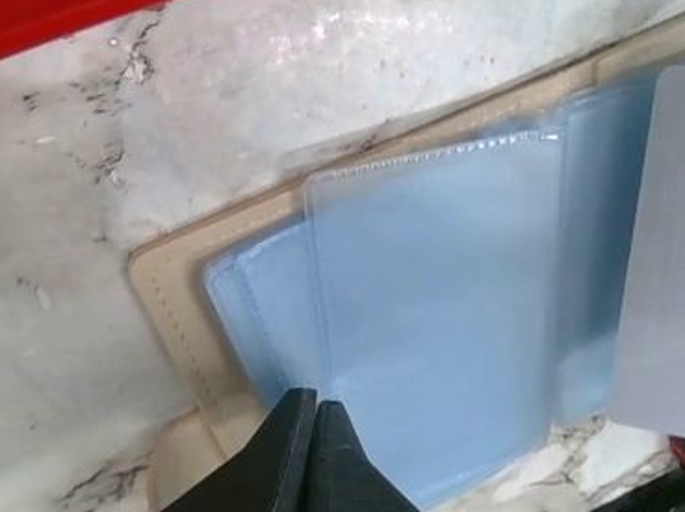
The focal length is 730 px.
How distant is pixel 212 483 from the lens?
93 mm

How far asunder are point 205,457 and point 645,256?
10.7cm

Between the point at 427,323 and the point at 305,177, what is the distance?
1.78 inches

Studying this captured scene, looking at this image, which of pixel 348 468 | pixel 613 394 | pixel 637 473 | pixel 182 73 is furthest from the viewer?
pixel 637 473

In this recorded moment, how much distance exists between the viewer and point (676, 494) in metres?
0.27

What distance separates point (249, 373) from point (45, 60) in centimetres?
6.9

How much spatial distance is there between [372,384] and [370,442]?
0.055 ft

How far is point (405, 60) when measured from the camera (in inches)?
5.50

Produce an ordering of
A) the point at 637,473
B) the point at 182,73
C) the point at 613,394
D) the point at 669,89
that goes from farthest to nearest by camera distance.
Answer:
1. the point at 637,473
2. the point at 613,394
3. the point at 669,89
4. the point at 182,73

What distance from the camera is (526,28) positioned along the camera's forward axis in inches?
5.79

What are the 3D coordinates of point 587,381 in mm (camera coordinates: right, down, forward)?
(67, 34, 196)

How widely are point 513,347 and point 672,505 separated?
0.15 meters

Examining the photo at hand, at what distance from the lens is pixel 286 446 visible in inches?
4.27

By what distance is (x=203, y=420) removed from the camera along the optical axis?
158mm

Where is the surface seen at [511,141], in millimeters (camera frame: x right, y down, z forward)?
(35, -23, 152)

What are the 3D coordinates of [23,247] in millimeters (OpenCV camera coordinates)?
(-56, -1, 127)

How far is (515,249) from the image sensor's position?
164 mm

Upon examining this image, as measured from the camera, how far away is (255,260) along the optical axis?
14.0 cm

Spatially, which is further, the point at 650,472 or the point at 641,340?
the point at 650,472

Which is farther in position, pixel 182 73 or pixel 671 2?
pixel 671 2

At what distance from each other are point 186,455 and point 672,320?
0.11 m

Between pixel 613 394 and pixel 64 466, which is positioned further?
pixel 613 394

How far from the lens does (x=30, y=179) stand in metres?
0.12
